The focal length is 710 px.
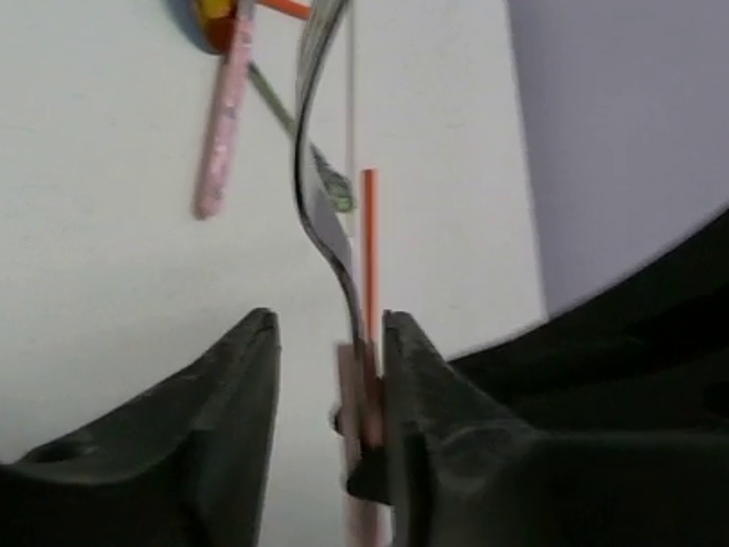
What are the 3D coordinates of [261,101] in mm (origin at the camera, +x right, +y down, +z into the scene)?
(-60, -101, 411)

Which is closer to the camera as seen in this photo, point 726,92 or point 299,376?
point 299,376

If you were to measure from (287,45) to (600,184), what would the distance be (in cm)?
49.9

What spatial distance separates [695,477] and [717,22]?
0.827m

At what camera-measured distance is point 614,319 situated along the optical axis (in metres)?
0.165

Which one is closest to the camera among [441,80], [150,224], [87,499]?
[87,499]

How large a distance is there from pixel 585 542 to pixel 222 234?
1.177 ft

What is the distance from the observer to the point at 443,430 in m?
0.084

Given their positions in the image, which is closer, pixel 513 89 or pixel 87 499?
pixel 87 499

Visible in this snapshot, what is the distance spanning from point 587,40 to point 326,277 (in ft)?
1.687

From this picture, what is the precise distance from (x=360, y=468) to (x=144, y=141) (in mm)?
235

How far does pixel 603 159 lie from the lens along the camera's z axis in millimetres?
809

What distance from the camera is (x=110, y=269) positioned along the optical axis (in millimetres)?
316

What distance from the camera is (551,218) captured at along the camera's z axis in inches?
33.42

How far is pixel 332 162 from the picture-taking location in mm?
469

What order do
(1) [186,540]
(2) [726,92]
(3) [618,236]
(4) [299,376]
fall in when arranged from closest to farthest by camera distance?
1. (1) [186,540]
2. (4) [299,376]
3. (2) [726,92]
4. (3) [618,236]

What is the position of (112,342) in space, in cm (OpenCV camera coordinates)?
(-11.3, 3.1, 31.6)

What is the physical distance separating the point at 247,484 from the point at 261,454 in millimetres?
15

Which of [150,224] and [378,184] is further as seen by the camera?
[378,184]

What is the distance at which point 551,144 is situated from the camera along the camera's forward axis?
2.741ft

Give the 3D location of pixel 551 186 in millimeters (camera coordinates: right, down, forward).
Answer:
(223, -105, 843)

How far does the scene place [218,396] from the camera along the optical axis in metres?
0.095

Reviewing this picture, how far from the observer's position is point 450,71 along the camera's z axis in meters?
0.639
